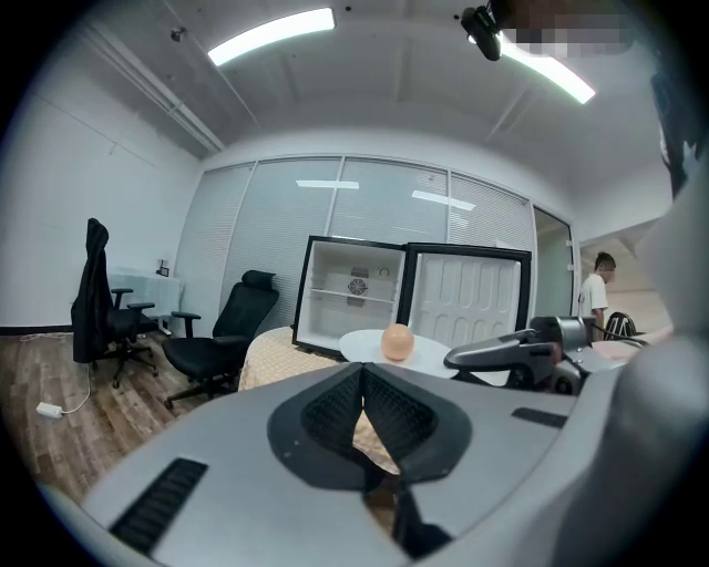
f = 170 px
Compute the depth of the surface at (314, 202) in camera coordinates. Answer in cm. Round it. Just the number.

152

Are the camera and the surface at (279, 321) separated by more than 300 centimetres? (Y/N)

N

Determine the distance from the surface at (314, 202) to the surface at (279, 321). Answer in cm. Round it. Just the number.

119

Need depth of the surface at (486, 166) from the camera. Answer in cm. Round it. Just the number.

140

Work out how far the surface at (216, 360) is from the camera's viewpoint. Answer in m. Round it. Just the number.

0.80

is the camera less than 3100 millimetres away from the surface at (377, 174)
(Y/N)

Y

